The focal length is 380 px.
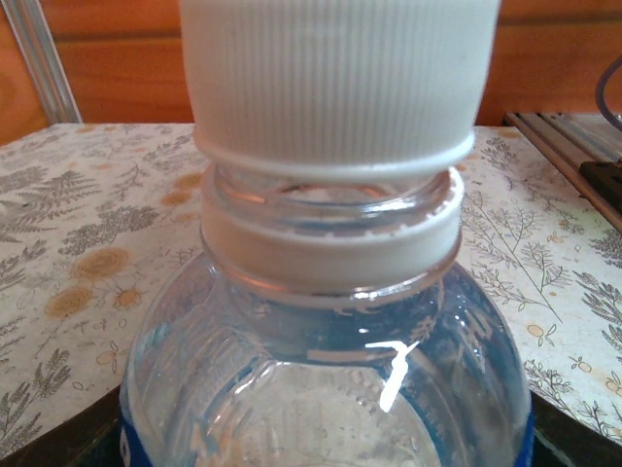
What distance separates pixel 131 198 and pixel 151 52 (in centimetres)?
33.6

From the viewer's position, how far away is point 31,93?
61.9 cm

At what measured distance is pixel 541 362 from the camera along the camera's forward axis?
0.191m

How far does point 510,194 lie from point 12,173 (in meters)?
0.541

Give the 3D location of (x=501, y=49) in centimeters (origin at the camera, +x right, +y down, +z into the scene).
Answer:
(26.0, -25.1, 51.5)

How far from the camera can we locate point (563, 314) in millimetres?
219

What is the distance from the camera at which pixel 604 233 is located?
11.31 inches

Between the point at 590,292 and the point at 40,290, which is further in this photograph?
the point at 40,290

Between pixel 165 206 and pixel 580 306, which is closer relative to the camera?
pixel 580 306

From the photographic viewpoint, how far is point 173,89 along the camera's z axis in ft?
1.986

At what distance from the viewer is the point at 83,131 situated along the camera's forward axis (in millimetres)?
571

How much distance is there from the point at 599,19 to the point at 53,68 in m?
0.808

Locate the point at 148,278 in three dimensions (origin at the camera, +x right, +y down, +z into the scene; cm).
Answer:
(-11.3, 3.2, 26.1)

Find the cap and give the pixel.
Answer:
[335, 78]

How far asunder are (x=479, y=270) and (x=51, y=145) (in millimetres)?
564

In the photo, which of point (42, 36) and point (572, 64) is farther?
point (42, 36)

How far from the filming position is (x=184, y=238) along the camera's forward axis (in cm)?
30.4

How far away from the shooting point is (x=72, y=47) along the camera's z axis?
0.604 m
